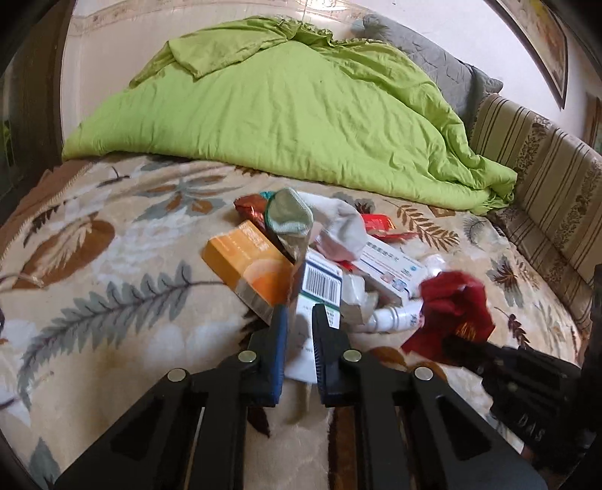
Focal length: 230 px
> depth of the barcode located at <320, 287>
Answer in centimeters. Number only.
15.5
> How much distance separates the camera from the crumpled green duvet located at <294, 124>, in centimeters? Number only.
40.0
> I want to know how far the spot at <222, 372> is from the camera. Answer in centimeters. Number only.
7.1
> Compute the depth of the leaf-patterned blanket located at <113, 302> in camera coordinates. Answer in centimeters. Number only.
15.5
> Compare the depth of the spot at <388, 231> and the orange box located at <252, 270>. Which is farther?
spot at <388, 231>
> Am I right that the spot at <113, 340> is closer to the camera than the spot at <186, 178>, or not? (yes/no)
Yes
